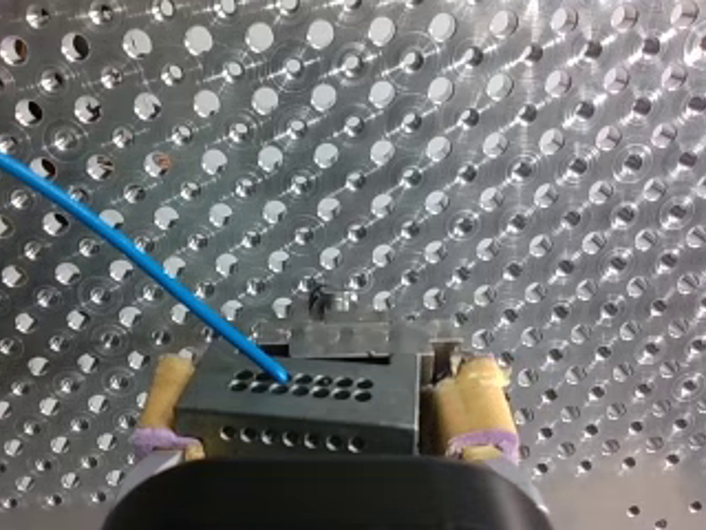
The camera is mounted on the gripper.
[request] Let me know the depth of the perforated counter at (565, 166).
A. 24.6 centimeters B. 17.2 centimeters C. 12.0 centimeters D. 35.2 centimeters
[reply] A
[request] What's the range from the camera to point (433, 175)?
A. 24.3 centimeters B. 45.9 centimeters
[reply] A
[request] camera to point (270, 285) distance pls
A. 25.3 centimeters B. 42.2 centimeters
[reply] A
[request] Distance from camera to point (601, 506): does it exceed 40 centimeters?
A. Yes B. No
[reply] B
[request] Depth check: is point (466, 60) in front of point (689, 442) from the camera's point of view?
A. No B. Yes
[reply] B
